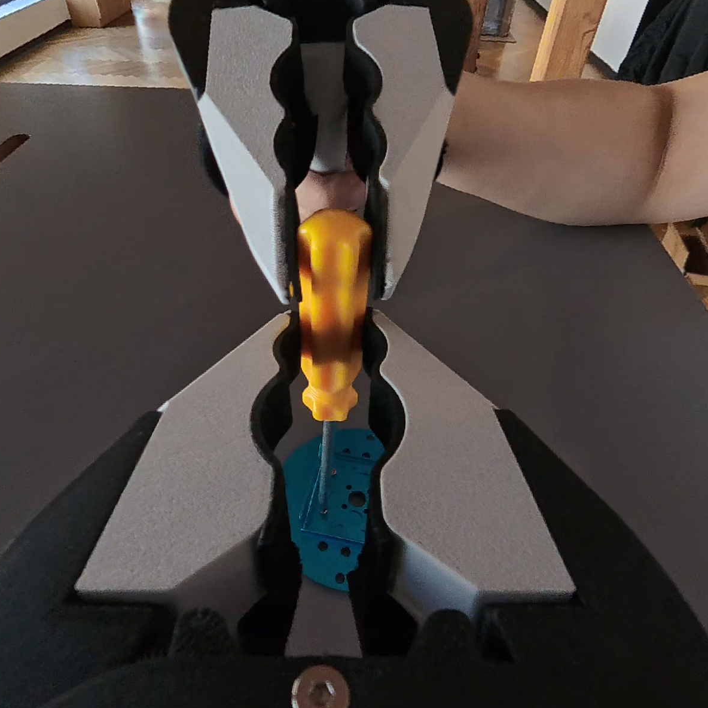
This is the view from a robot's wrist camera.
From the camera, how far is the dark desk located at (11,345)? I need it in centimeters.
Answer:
I'd say 28.1 cm.
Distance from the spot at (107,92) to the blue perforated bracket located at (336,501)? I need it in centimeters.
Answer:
Around 60.2 cm, point to point.
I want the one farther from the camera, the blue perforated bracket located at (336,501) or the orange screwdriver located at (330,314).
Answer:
The more distant is the blue perforated bracket.
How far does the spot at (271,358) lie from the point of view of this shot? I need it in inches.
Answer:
4.4 in or so.
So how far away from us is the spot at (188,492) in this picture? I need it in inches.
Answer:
Approximately 3.0 in.
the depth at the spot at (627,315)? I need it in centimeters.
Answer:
The depth is 32.0 cm.
